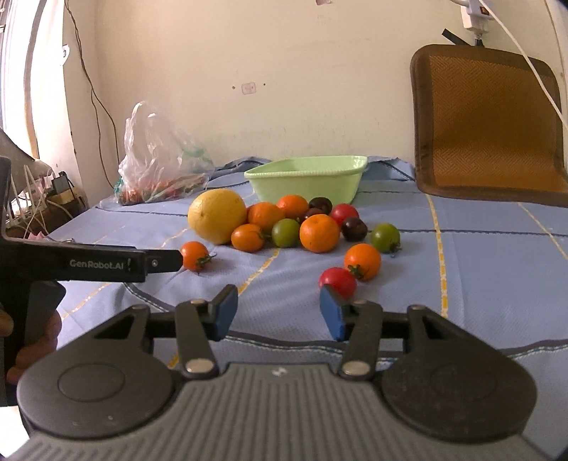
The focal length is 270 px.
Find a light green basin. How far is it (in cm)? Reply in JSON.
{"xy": [307, 177], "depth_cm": 33.0}
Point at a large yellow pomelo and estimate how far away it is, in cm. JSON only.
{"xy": [217, 215], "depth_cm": 26.6}
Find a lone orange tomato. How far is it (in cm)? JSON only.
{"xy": [195, 255], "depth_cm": 23.6}
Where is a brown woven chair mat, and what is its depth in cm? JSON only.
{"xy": [490, 124], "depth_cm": 34.7}
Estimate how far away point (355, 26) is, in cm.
38.7
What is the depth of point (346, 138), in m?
0.502
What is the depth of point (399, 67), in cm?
39.4
